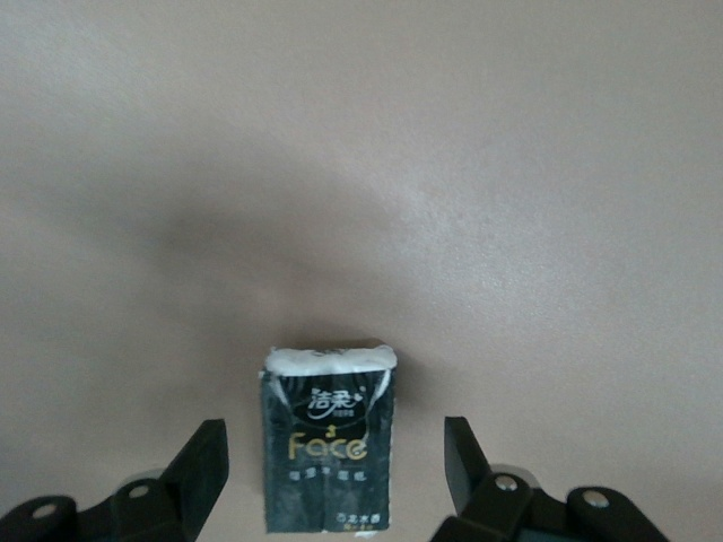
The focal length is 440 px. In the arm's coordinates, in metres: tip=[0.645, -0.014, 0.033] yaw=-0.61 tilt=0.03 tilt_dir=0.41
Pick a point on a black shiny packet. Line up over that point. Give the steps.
Black shiny packet: at (329, 429)
Spot straight below the gripper: (336, 423)
Offset right in the picture ≈ -0.003 m
Offset up in the picture ≈ -0.002 m
Picture right, in the arm's axes = (cos(yaw), sin(yaw)) = (cos(-0.61), sin(-0.61)) = (0.820, -0.573)
Picture up, in the arm's axes = (-sin(yaw), cos(yaw)) = (0.573, 0.820)
Move = offset right · picture right + offset up · picture up = -0.003 · (0.820, -0.573) + (-0.002) · (0.573, 0.820) = (-0.004, 0.000) m
Goal = tip + move = (0.645, -0.014) + (-0.004, 0.000) = (0.641, -0.014) m
Length of the move = √((-0.004)² + 0.000²) = 0.004 m
Lined up already (within 0.02 m)? 0.004 < 0.02, so yes
